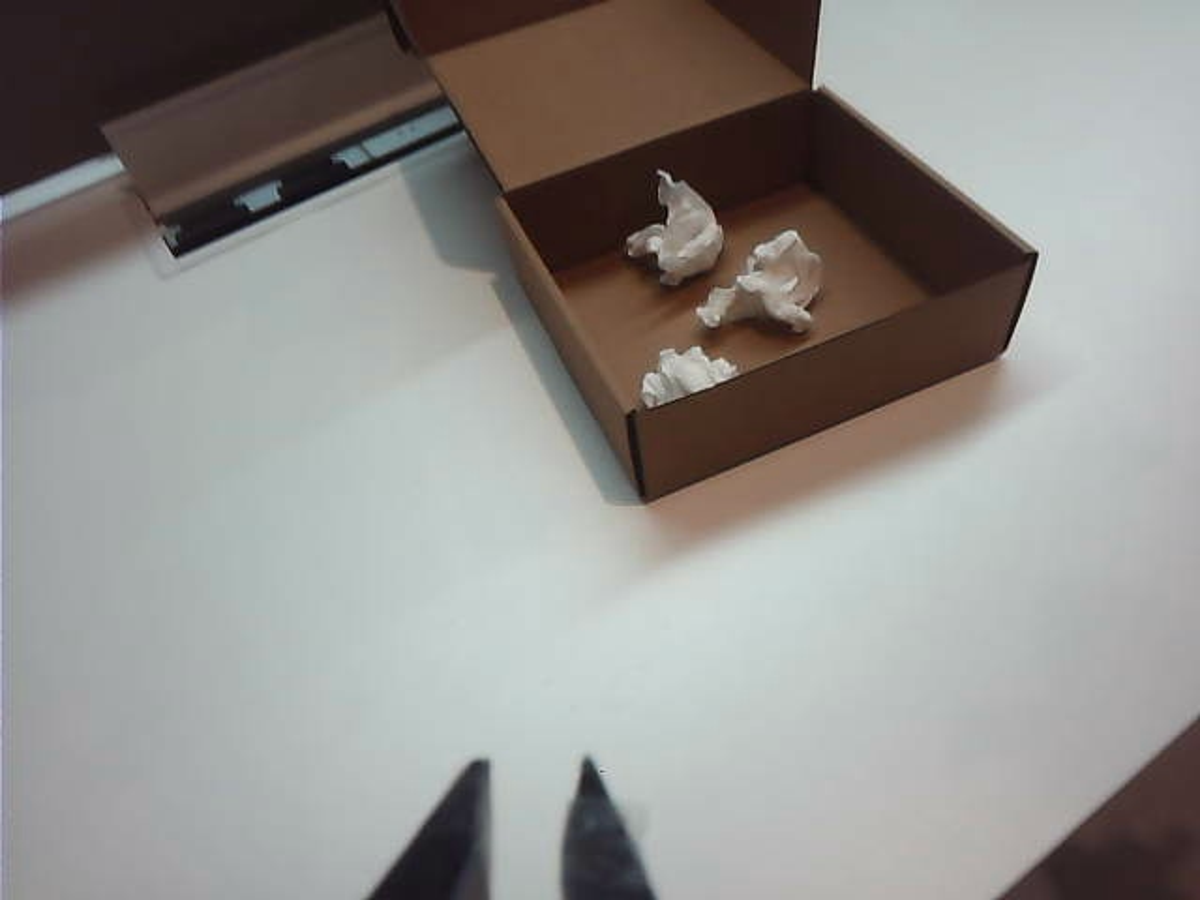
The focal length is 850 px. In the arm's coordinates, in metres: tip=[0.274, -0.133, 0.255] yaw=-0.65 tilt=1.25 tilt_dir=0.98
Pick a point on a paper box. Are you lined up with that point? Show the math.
Paper box: pixel (825, 402)
Where the gripper would land if it went straight down: below the image
Error right in the image ≈ 0.074 m
Error up in the image ≈ 0.252 m
Image right, in the arm's axes = (cos(yaw), sin(yaw)) = (cos(-0.65), sin(-0.65)) = (0.796, -0.605)
Image up, in the arm's axes = (-sin(yaw), cos(yaw)) = (0.605, 0.796)
Move = error right × image right + error up × image up = 0.074 × (0.796, -0.605) + 0.252 × (0.605, 0.796) = (0.211, 0.156) m
Goal = tip + move = (0.274, -0.133) + (0.211, 0.156) = (0.485, 0.023) m
Length of the move = √(0.211² + 0.156²) = 0.262 m
Lined up (within 0.02 m)? 0.262 ≥ 0.02, so no
